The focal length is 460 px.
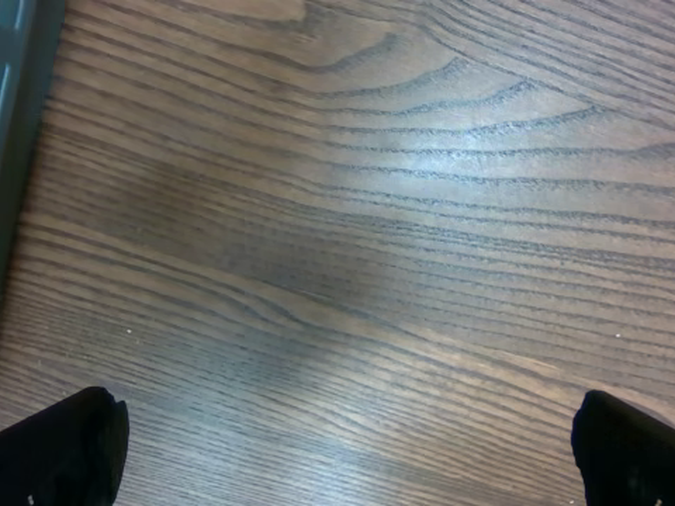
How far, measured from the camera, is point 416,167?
204 millimetres

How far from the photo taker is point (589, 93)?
0.199 meters

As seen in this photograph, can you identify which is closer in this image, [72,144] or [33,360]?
[72,144]

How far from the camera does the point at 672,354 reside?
0.736 feet

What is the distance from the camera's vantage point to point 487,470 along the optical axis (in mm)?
236

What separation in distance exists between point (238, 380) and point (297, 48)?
0.510 feet

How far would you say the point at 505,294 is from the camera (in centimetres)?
21.7

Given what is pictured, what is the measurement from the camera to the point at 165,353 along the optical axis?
0.220 m

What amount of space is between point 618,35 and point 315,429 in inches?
8.95

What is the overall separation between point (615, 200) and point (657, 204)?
20mm

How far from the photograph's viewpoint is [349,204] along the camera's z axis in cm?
20.7

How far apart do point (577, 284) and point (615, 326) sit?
0.030 metres

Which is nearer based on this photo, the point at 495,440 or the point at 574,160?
the point at 574,160

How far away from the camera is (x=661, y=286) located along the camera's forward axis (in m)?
0.217

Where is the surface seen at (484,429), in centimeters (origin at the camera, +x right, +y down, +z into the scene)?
(7.5, 9.0, 23.1)

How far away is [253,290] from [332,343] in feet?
0.150

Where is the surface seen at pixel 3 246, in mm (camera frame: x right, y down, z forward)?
(-146, -3, 197)

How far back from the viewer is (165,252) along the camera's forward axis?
0.689ft

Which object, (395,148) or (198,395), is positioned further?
(198,395)

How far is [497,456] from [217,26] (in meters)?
0.244

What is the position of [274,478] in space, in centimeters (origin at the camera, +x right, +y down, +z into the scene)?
(-3.2, 11.7, 23.5)
